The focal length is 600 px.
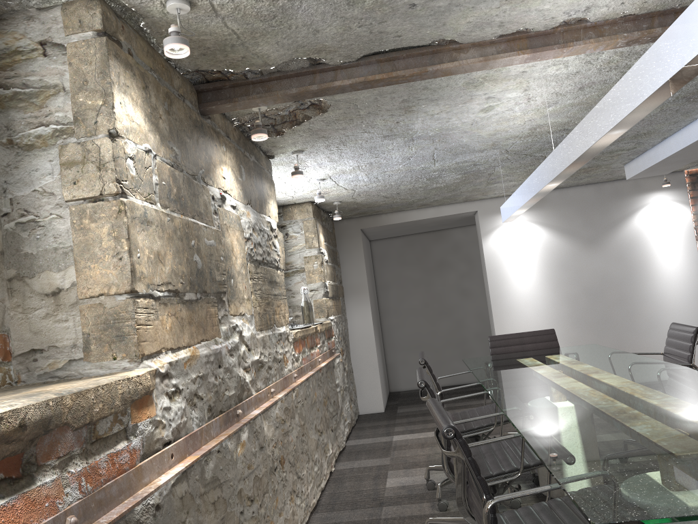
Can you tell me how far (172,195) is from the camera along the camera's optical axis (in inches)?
81.3

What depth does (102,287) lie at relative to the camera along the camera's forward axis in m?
1.68

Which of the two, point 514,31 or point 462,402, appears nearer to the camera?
point 514,31

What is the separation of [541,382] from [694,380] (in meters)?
0.65

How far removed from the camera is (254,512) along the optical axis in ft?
8.04

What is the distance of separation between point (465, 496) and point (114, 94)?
166 centimetres

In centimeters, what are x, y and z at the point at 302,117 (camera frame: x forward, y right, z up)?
(311, -24, 75)

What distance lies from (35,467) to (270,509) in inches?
67.5

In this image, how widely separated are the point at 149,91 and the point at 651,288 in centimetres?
585

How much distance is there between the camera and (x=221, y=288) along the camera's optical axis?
7.97 ft

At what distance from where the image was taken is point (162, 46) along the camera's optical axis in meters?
2.10

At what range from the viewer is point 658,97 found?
164cm

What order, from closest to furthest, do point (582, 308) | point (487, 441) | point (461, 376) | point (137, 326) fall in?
point (137, 326), point (487, 441), point (582, 308), point (461, 376)

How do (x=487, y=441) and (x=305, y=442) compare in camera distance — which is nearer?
(x=487, y=441)

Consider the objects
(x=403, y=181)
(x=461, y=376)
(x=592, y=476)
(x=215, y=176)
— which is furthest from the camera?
(x=461, y=376)

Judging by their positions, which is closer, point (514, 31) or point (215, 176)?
point (514, 31)

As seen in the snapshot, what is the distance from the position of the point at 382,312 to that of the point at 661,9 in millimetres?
5946

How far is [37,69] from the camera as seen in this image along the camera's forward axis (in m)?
1.74

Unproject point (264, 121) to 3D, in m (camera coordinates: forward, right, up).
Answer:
(3.09, -0.43, 0.72)

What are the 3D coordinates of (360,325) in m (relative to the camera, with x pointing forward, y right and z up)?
(6.64, 0.12, -0.69)

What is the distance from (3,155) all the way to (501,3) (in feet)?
5.50

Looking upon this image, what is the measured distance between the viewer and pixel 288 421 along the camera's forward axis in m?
3.25

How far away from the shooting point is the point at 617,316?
6.35m
